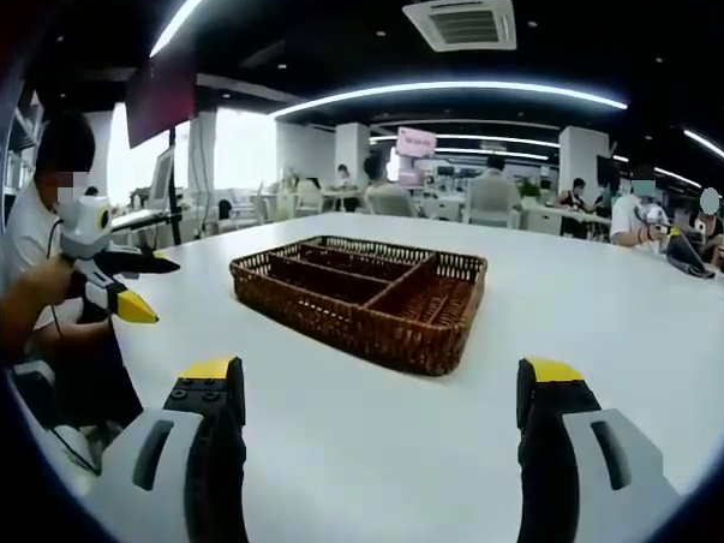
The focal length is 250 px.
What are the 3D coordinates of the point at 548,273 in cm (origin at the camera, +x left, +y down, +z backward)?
(-40.4, 1.1, -44.8)

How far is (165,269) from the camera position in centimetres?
28.8

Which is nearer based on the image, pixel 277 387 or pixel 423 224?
pixel 277 387

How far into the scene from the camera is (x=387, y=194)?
80.68 inches

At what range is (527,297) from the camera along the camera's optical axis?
1.153 ft

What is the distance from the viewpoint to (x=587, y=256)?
572 millimetres

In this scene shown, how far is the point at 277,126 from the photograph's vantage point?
4270mm

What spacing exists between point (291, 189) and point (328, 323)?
12.443 feet

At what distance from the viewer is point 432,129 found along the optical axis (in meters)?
4.571

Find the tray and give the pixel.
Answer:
(360,300)

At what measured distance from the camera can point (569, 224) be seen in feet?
7.127

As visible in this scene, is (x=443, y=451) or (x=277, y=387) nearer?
(x=443, y=451)

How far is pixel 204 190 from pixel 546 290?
14.223 ft

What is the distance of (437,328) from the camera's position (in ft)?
0.667

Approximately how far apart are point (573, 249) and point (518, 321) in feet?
2.104

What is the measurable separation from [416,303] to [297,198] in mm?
3504

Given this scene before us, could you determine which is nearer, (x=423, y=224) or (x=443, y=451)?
(x=443, y=451)

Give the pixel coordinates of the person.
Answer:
(36, 258)

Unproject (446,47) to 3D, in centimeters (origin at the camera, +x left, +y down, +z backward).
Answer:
(-84.5, -230.8, -175.6)
